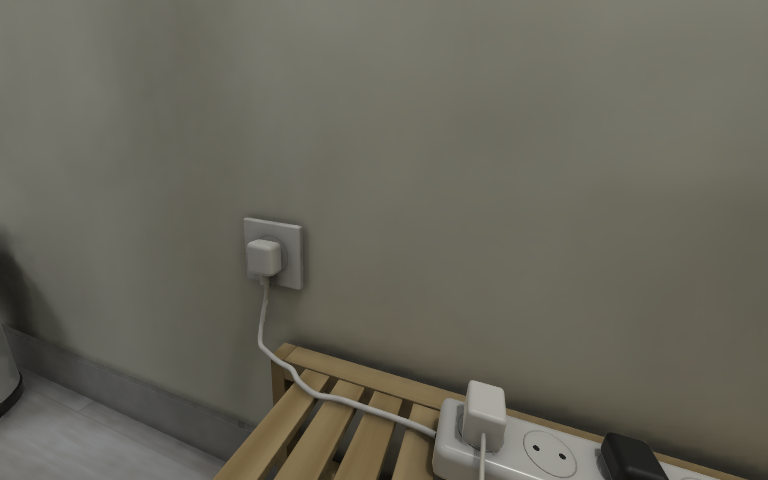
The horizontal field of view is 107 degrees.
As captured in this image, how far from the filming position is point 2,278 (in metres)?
0.632

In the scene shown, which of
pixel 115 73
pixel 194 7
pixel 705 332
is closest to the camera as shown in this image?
pixel 705 332

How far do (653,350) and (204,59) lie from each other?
0.558 m

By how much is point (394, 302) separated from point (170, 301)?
0.383 metres

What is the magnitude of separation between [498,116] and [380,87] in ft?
0.379

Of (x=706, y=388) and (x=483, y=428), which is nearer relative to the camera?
(x=483, y=428)

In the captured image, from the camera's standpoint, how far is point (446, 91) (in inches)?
10.48

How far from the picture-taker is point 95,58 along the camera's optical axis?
0.388 meters

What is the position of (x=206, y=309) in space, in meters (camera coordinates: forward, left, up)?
(0.448, 0.275, -0.108)

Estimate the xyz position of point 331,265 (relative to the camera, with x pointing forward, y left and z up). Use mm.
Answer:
(355, 64, -31)

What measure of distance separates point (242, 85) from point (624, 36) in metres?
0.361

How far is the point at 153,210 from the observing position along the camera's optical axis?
0.428 m

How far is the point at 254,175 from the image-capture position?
1.168ft

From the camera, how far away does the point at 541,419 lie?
301 millimetres

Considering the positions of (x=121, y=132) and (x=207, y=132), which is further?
(x=121, y=132)

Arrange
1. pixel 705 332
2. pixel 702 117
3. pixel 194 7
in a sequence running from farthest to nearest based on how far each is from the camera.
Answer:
pixel 194 7 → pixel 705 332 → pixel 702 117

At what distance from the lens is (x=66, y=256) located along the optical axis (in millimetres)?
532

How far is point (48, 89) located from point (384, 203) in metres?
0.548

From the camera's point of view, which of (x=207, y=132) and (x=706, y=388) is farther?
(x=207, y=132)

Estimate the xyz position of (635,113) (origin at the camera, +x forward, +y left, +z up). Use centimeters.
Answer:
(22.8, -19.8, 10.0)

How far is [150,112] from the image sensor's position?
38.2 centimetres

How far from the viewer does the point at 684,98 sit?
21.7 cm

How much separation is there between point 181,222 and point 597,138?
0.504 m
